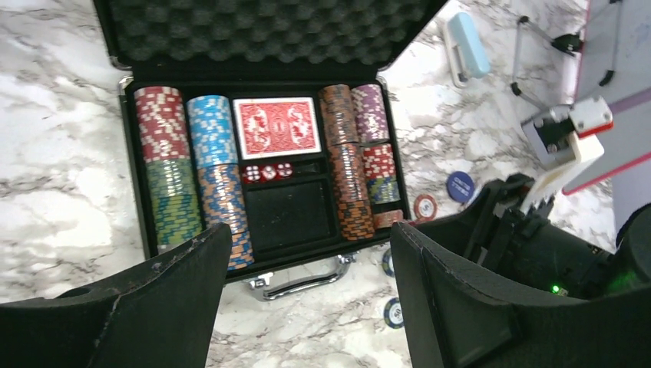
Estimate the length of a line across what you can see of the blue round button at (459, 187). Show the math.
Physical span ≈ 4.7 cm
Edge pixels: (455, 200), (465, 172)
Span in pixels = √((465 − 455)² + (200 − 172)²) = 30 px
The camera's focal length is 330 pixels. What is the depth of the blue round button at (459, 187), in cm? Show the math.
Distance from the camera = focal length × physical span / span in pixels = 330 × 4.7 / 30 = 51.7 cm
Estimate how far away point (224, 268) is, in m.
0.140
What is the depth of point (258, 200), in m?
0.367
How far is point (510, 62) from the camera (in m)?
0.593
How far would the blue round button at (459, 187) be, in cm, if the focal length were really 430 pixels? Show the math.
Distance from the camera = focal length × physical span / span in pixels = 430 × 4.7 / 30 = 67.4 cm
